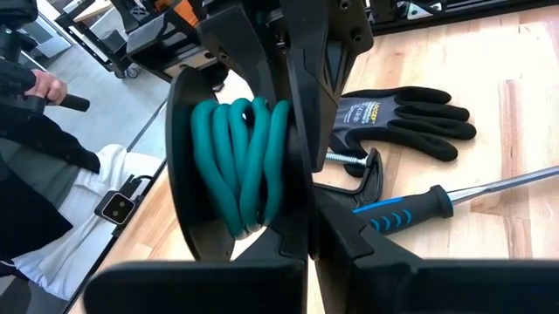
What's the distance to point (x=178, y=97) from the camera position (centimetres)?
~9.3 centimetres
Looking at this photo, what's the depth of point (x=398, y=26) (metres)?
~0.485 metres
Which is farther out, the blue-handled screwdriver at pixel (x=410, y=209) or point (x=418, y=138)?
point (x=418, y=138)
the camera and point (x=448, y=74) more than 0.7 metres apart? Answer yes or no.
no
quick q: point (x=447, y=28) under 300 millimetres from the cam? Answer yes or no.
no
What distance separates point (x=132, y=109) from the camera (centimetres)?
~279.4 centimetres
